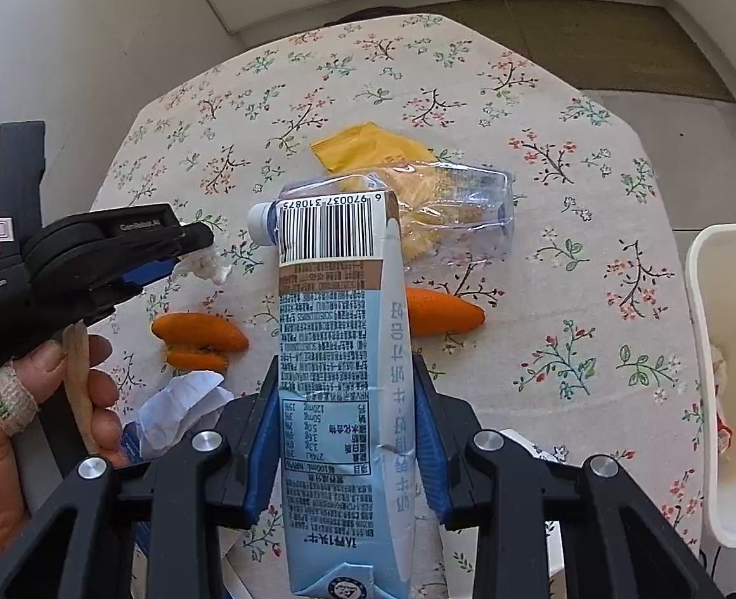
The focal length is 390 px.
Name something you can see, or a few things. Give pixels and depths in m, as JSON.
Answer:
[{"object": "tissue", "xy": [211, 268], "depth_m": 0.260}]

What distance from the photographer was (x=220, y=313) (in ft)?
0.953

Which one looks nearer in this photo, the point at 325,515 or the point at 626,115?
the point at 325,515

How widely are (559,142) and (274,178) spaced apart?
24.4 centimetres

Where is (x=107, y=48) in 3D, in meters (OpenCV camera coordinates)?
(-0.501, -0.477, 0.512)

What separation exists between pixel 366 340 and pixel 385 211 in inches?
1.34

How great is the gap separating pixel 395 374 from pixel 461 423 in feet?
0.069

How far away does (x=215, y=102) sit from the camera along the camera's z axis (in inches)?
15.34

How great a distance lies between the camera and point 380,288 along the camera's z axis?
9.9cm

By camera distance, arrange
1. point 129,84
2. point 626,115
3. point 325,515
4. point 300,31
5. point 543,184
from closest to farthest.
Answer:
point 325,515 → point 543,184 → point 626,115 → point 129,84 → point 300,31

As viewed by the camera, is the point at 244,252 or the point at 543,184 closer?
the point at 543,184

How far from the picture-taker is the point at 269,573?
20.6cm

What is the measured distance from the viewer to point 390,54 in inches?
13.50

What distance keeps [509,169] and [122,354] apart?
36.4cm

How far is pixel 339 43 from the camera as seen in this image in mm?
369

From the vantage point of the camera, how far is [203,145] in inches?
14.43

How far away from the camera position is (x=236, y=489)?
0.068 metres

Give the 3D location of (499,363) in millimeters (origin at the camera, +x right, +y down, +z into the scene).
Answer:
(78, 39, 221)
